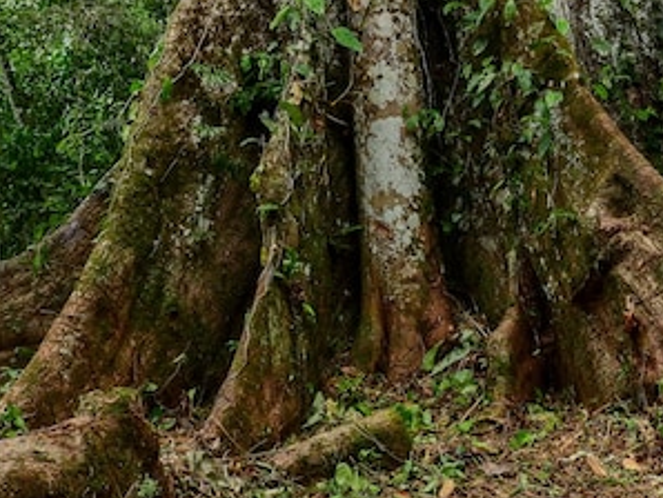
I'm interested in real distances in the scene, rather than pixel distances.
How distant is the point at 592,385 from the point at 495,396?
44cm

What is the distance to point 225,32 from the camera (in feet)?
16.0

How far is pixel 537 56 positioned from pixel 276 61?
4.38ft

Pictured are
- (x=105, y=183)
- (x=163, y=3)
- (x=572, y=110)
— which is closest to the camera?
(x=572, y=110)

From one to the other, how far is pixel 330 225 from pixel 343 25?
1072mm

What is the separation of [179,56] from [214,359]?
1528 mm

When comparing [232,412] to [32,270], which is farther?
[32,270]

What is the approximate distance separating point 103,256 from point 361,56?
5.21 ft

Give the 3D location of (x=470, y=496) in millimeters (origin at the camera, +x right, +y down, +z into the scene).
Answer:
(524, 919, 3511)

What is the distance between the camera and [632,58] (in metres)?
5.23

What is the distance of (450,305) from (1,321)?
2.39 meters

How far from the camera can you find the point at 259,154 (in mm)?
4877

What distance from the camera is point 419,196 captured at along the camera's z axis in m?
4.74

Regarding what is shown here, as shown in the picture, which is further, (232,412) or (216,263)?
(216,263)

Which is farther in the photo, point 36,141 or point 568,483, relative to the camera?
point 36,141

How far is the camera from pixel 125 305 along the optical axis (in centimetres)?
448

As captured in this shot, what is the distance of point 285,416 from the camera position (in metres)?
4.15

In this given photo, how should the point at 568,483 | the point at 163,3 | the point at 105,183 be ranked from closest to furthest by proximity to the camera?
the point at 568,483 < the point at 105,183 < the point at 163,3

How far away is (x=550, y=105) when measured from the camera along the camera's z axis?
4224 millimetres

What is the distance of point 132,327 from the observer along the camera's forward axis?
14.7 feet

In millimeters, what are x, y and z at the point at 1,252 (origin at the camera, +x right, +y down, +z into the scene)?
(-3126, 1, 9463)

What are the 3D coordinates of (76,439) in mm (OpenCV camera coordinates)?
(-793, 593, 3155)

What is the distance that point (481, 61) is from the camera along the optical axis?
460cm
